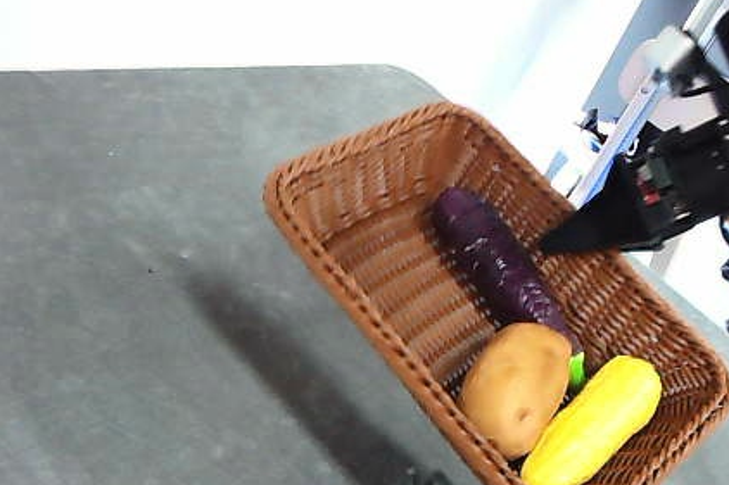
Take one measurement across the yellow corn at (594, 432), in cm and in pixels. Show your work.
Real span ≈ 4.5 cm
Edges: (566, 404), (615, 453)
Apparent span = √((615 - 566)² + (453 - 404)²) = 69 px
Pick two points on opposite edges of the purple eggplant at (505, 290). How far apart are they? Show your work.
Real span ≈ 4.3 cm
Edges: (489, 302), (535, 269)
Apparent span = √((535 - 489)² + (302 - 269)²) = 57 px
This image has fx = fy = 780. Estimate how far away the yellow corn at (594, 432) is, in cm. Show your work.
Distance from the camera = focal length · real span / apparent span = 780 · 4.5 / 69 = 50.9 cm
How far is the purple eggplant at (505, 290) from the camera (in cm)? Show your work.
Distance from the camera = focal length · real span / apparent span = 780 · 4.3 / 57 = 58.8 cm
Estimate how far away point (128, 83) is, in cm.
80.8
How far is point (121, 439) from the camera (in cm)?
49.9
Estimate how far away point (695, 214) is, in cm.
48.4
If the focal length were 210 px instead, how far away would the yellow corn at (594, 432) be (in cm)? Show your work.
Distance from the camera = focal length · real span / apparent span = 210 · 4.5 / 69 = 13.7 cm
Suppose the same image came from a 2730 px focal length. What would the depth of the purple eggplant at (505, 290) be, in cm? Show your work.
Distance from the camera = focal length · real span / apparent span = 2730 · 4.3 / 57 = 205.9 cm
